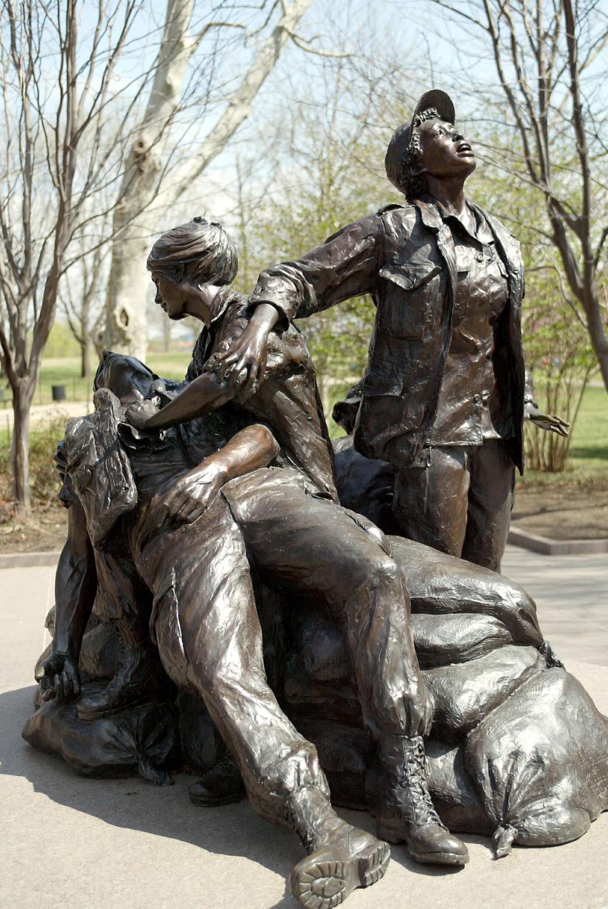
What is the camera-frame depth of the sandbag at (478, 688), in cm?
302.1
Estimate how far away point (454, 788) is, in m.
2.855
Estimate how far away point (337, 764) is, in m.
3.039
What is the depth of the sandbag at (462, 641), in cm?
314.3
